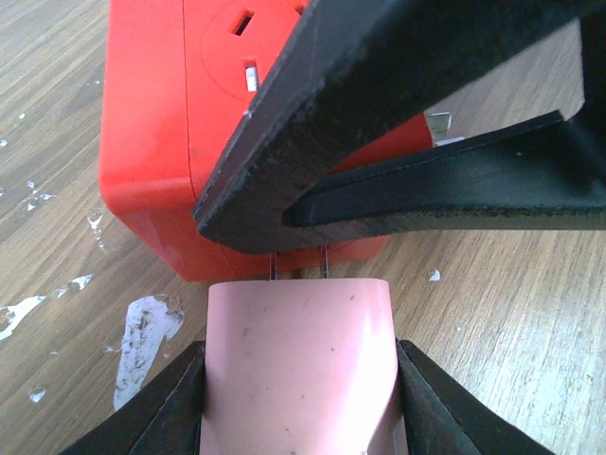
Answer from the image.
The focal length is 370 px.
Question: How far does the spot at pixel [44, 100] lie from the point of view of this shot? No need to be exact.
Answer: It's about 0.16 m away.

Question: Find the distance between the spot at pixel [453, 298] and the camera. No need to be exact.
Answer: It's about 0.11 m away.

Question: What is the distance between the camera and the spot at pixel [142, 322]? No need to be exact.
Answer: Its depth is about 0.11 m.

